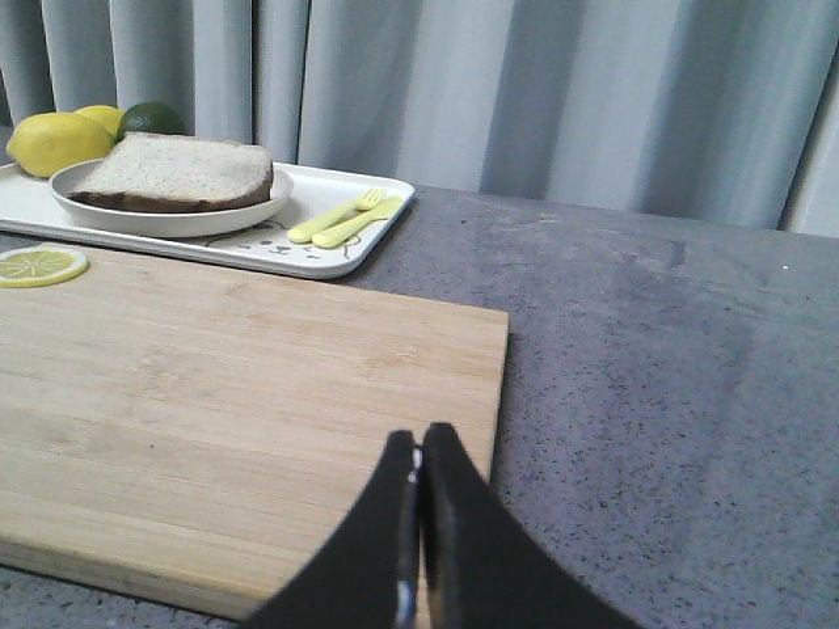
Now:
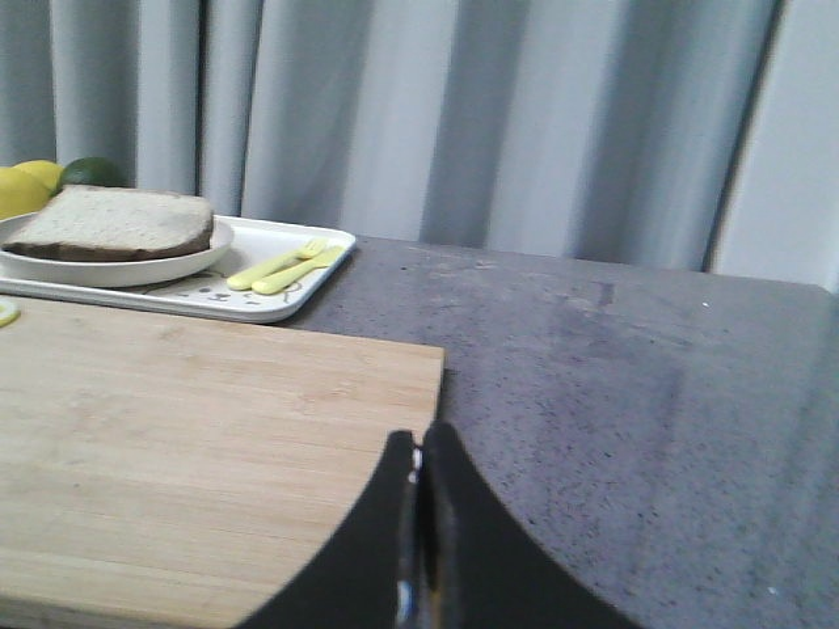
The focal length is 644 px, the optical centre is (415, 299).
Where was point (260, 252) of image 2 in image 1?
[319, 202]
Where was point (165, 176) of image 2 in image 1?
[223, 121]
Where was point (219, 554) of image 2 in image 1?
[292, 526]
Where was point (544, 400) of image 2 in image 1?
[613, 370]
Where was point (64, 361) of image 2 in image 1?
[134, 315]
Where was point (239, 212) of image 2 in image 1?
[296, 159]
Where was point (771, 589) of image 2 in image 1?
out of view
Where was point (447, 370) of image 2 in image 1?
[511, 335]
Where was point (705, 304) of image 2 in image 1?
[786, 267]
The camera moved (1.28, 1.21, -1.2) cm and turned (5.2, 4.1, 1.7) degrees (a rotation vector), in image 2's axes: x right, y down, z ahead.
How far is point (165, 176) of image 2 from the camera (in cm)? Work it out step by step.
In image 1: (223, 121)
Lens distortion: small
Without the rotation = (223, 121) rotated by (-5.2, -4.1, -1.7) degrees = (172, 185)
Disparity in y = 185 − 176 = 9 px, too small to triangulate
Depth by eye ≈ 77.3 cm
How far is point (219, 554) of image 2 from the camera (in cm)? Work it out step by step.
In image 1: (292, 526)
Lens distortion: small
Without the rotation = (292, 526) rotated by (-5.2, -4.1, -1.7) degrees = (246, 603)
Disparity in y = 603 − 554 = 49 px
Pixels from centre = 603 − 299 = 304 px
Depth = (focal length × move down − pixels from centre × move ahead) ÷ disparity = (644 × 1.21 − 304 × (-1.2)) ÷ 49 = (779.24 − (-364.8)) ÷ 49 = 1144.04 ÷ 49 = 23.3 cm
